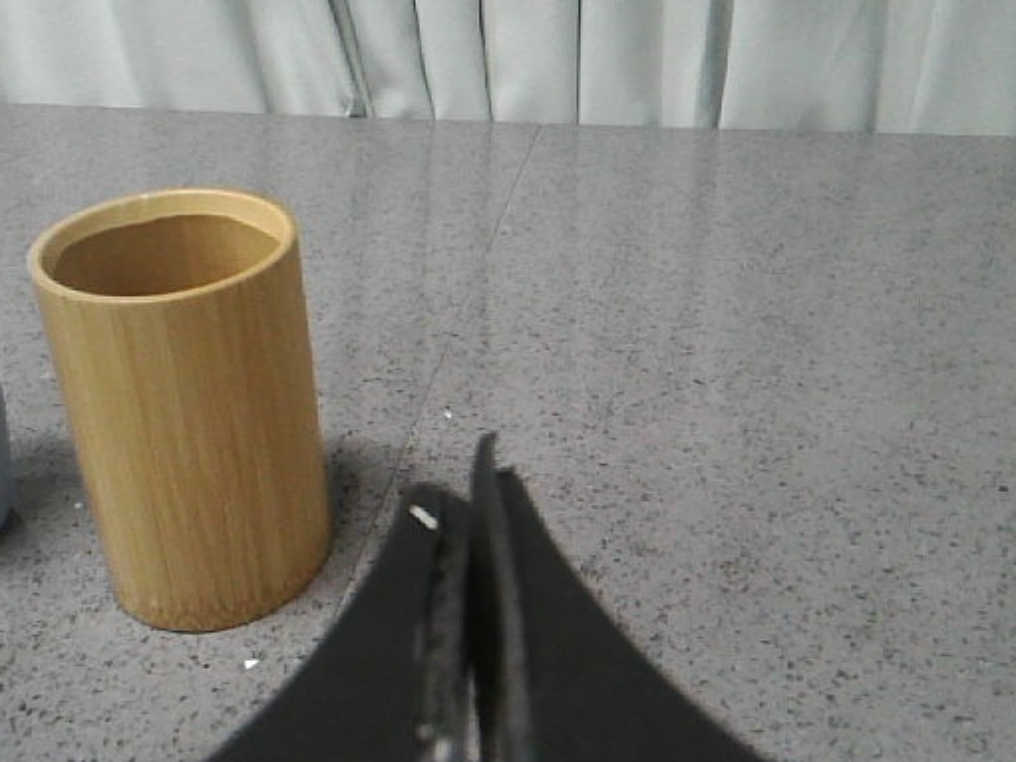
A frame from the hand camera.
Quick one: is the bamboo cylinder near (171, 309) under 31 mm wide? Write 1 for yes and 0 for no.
0
